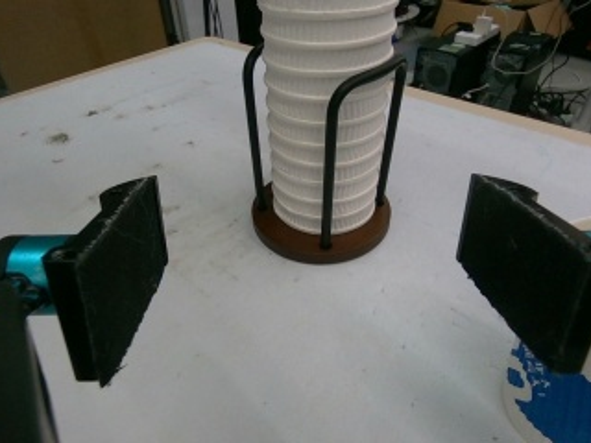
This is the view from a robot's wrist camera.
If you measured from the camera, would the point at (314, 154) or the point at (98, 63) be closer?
The point at (314, 154).
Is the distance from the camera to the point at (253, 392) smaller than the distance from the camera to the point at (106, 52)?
Yes.
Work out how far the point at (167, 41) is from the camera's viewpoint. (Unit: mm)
Approx. 1990 mm.
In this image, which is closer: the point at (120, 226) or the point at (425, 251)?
The point at (120, 226).
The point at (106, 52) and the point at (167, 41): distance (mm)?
Approx. 323 mm.
